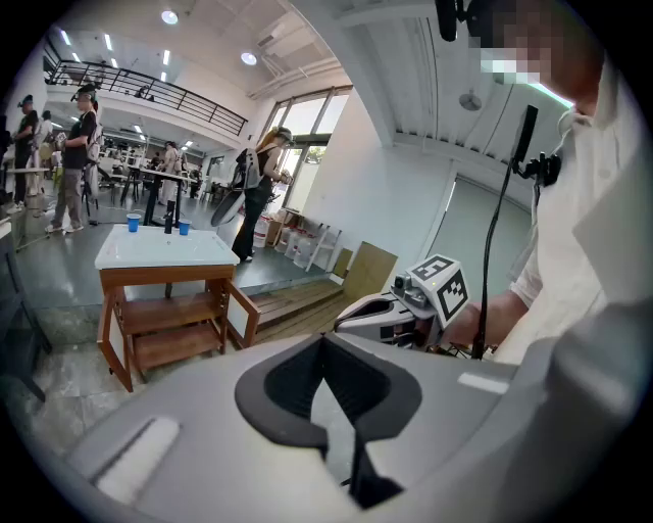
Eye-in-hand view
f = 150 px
pixel x=438, y=197 camera range: 1.80 m.
greater camera distance (pixel x=406, y=134, pixel x=193, y=224): Pixel x=193, y=224.
pixel x=299, y=304 vs pixel x=309, y=240 nearer camera: Pixel x=299, y=304.
est. distance pixel x=385, y=278 to pixel x=309, y=240: 1.28 m.
pixel x=366, y=193 distance from lens: 2.32 m.
distance from camera to pixel x=385, y=278: 2.22 m.
